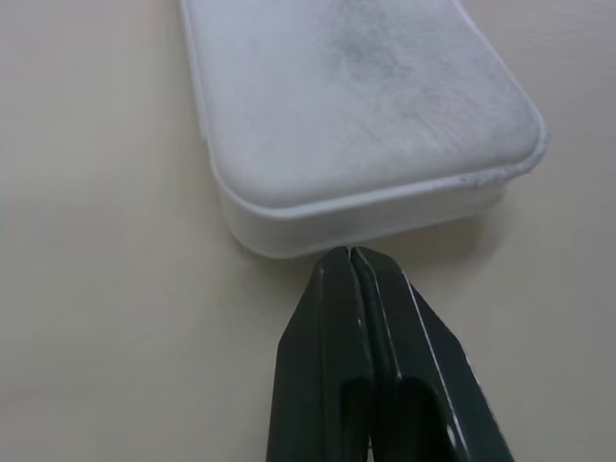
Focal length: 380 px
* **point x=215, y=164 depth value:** 8.8 centimeters.
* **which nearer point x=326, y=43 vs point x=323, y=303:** Point x=323, y=303.
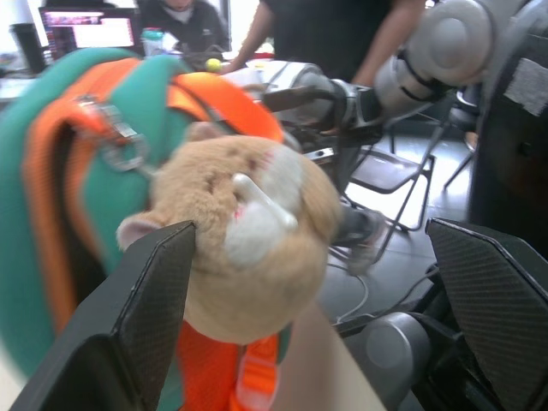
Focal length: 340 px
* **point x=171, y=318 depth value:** 7.6 centimeters.
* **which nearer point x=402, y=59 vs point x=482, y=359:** Point x=482, y=359.
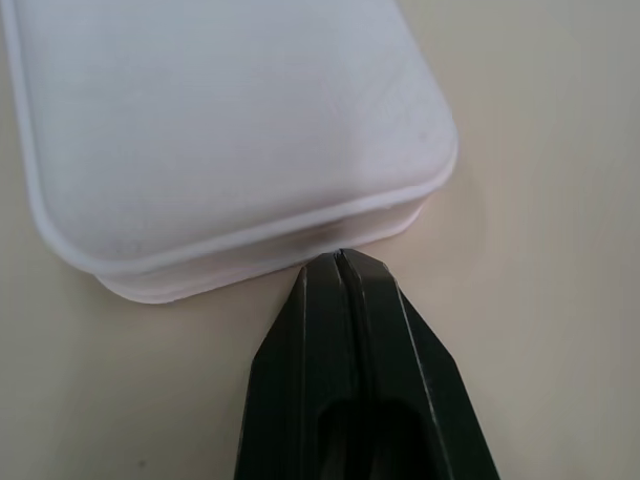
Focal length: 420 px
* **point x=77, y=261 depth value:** 6.7 centimeters.
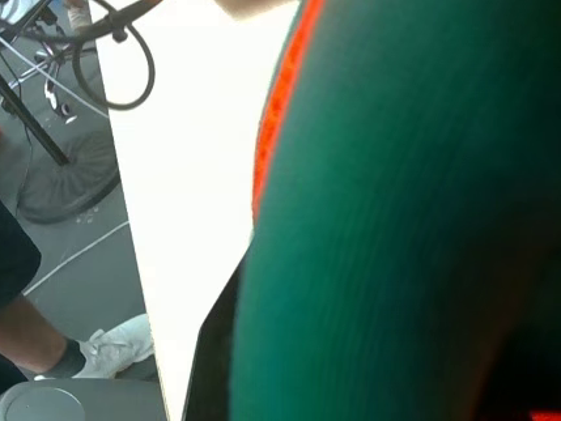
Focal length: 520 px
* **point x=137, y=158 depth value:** 37.4 centimeters.
